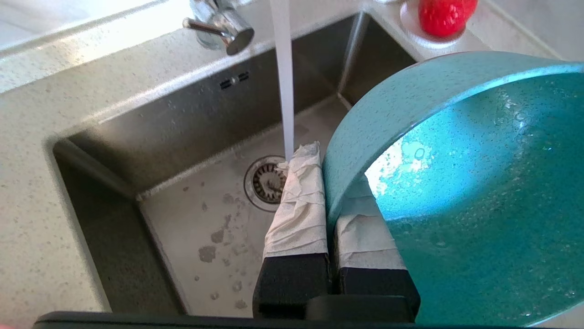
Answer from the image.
Report the depth difference of point [149, 50] with respect to point [506, 258]. Tell me briefly.
Answer: The extra depth of point [149, 50] over point [506, 258] is 25.9 cm.
Please report the distance between the lens and point [540, 148]. Tell me briefly.
Answer: Point [540, 148] lies at roughly 15.2 cm from the camera.
which of point [176, 107] and point [558, 248] does the camera see from farther away
Tell me briefly.
Answer: When point [176, 107] and point [558, 248] are compared by camera distance, the farther is point [176, 107].
Between point [22, 303] and point [99, 188], which is further from where the shot was taken? Tell me briefly.
Answer: Looking at point [99, 188] and point [22, 303], the one further back is point [99, 188].
Any idea how far point [22, 303] is from point [506, 258]? Tell me briefly.
Answer: The distance of point [22, 303] from point [506, 258] is about 40.1 cm.
